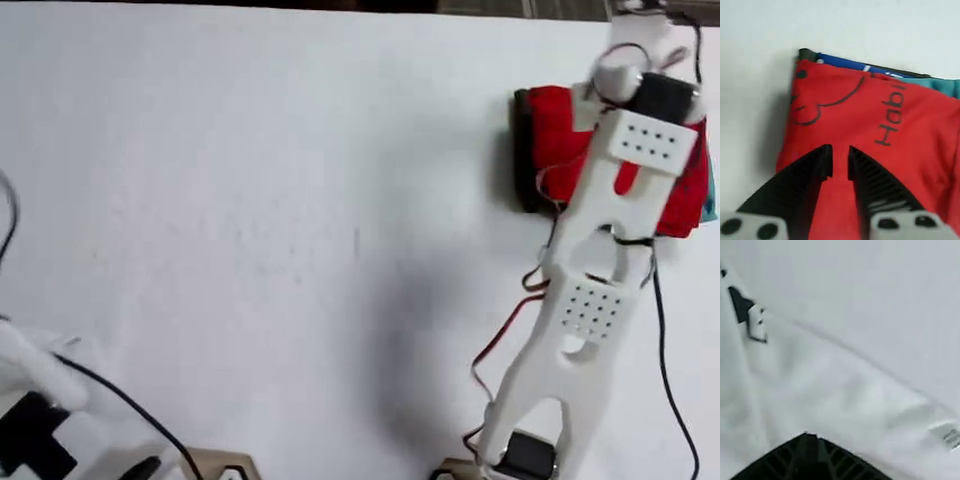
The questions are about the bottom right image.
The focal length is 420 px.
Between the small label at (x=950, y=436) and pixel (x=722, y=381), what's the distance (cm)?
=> about 13.3 cm
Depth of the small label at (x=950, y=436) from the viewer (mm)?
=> about 227 mm
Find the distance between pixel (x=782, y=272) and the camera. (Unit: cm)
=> about 23.9 cm
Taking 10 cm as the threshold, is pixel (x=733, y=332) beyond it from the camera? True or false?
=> true
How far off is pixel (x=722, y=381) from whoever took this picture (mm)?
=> about 242 mm
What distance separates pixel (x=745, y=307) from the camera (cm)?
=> about 23.3 cm
